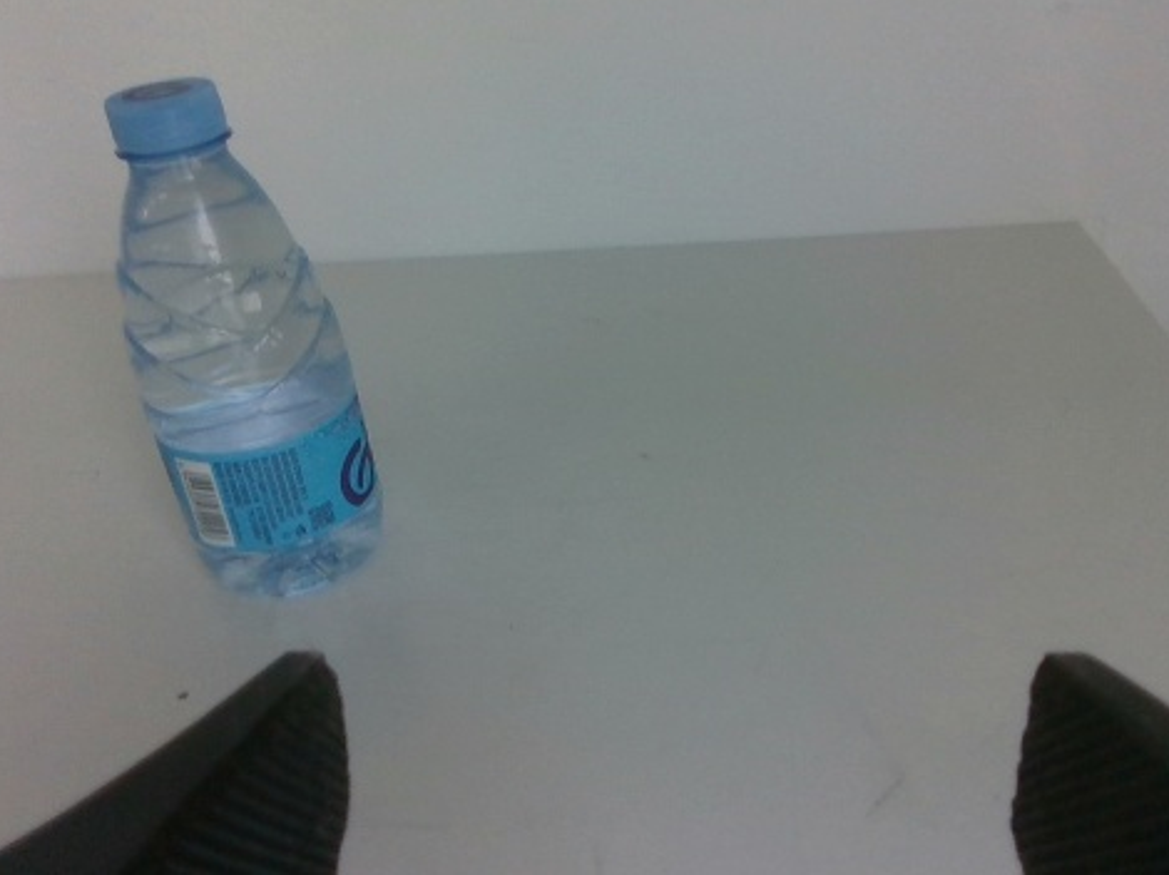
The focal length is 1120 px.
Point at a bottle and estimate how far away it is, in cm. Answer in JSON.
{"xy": [232, 326], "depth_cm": 33.8}
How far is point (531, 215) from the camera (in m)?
0.623
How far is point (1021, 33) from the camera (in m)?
0.575
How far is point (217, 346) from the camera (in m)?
0.338
